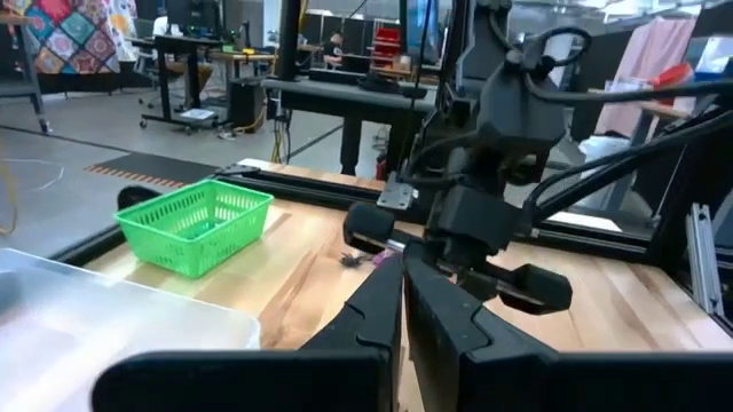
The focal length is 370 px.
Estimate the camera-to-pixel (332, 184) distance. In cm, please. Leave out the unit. 67.1
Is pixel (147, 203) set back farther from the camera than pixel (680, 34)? Nope
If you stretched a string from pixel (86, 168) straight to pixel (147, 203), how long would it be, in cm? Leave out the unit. 310.4
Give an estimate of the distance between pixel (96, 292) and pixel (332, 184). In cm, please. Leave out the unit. 42.1
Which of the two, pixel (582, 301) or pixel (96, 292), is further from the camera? pixel (582, 301)
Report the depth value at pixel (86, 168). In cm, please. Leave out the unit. 284.3
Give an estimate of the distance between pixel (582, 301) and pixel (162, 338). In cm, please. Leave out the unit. 45.4
